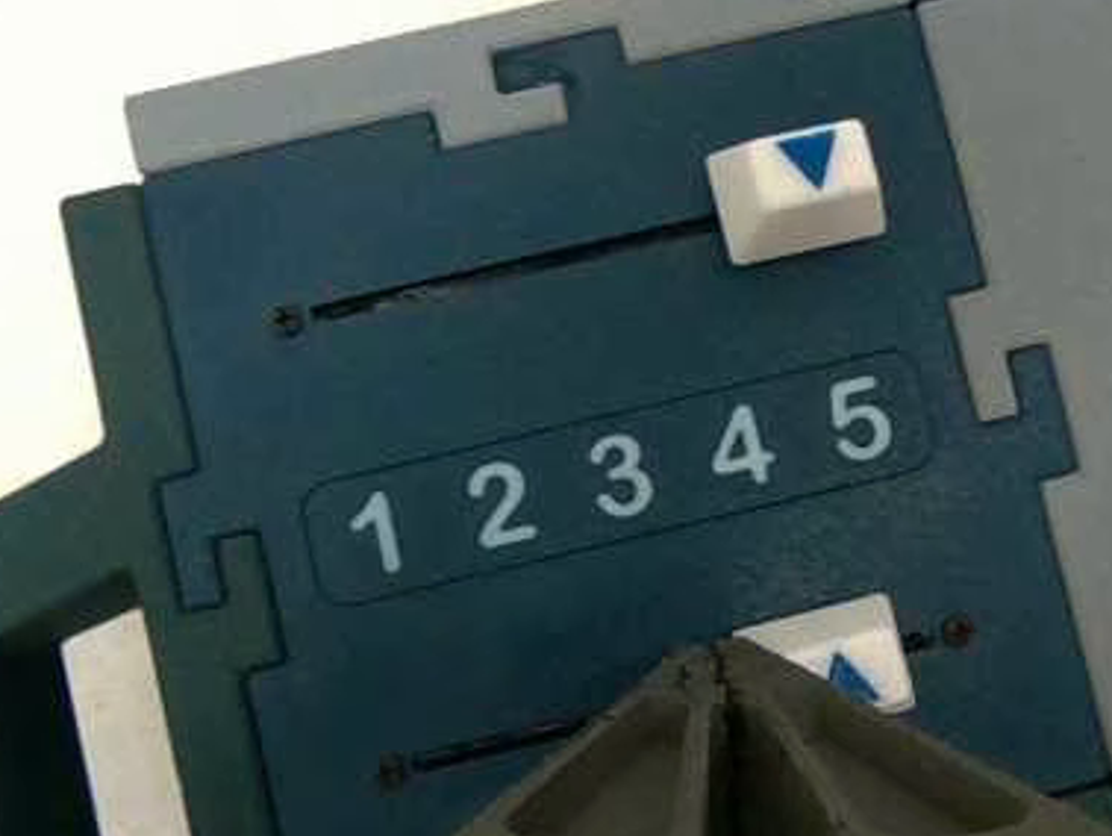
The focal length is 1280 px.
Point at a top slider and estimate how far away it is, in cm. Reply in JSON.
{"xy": [801, 195], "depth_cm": 14.4}
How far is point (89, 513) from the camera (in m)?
0.154
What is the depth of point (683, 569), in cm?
15.4
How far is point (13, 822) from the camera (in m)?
0.154
